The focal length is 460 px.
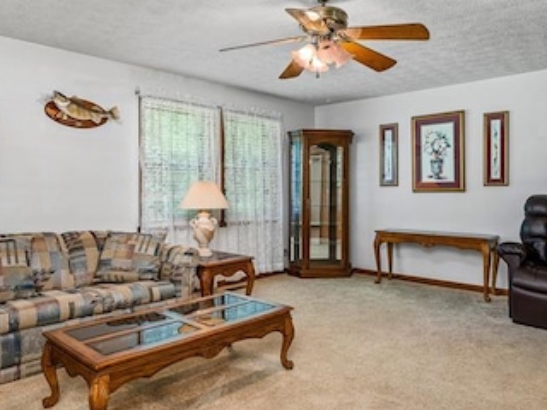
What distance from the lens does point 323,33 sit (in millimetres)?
2623

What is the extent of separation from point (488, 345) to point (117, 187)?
348 cm

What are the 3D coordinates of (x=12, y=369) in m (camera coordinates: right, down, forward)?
(-1.60, 1.00, 2.88)

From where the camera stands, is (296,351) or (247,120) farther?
(247,120)

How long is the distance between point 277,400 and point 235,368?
1.70 feet

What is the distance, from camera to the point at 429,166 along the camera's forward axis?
18.5 feet

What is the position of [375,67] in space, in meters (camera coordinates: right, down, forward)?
(0.68, -0.93, 3.03)

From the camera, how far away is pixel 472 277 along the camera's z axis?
5293 mm

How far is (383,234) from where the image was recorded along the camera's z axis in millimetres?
5582

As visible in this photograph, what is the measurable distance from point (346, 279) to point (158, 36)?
3811mm

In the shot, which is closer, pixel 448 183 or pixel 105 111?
pixel 105 111

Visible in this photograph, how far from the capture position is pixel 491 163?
511 cm

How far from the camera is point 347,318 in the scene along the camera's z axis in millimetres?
4191

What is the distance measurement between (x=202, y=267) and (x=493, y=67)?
347 cm

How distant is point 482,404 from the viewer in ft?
8.43

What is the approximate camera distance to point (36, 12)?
10.3 feet

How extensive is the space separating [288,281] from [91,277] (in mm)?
2716

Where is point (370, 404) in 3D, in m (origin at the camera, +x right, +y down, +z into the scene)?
(0.53, 1.09, 2.57)

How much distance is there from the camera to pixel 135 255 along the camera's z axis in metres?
3.81

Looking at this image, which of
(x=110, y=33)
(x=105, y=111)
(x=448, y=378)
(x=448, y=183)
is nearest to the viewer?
(x=448, y=378)

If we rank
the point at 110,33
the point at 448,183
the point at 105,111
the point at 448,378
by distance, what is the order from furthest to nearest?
the point at 448,183 > the point at 105,111 > the point at 110,33 > the point at 448,378

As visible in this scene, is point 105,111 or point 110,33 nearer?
point 110,33

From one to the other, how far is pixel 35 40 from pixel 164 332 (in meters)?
2.74
